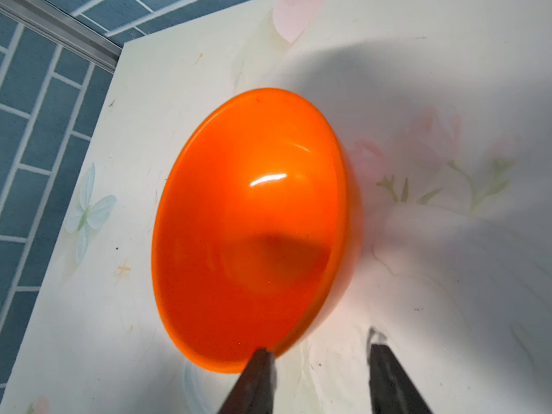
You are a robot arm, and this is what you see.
- the glossy orange bowl near (258, 234) sideways distance from gripper: 32 millimetres left
- measured depth of the glossy orange bowl near (258, 234): 166 millimetres
